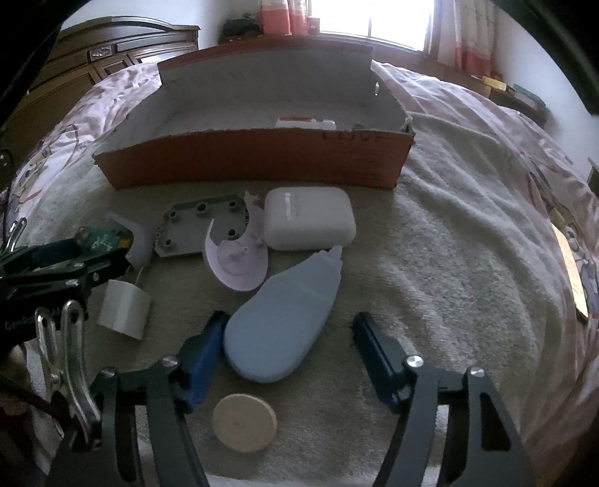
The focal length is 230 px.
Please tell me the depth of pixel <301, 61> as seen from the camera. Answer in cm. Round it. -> 20 cm, roughly.
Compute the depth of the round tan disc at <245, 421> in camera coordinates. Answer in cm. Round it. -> Depth: 8 cm.
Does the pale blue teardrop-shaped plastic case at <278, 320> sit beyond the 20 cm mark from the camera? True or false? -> false
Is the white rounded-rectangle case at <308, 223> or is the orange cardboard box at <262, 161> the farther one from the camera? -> That would be the orange cardboard box.
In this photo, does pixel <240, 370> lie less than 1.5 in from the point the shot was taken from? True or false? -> false
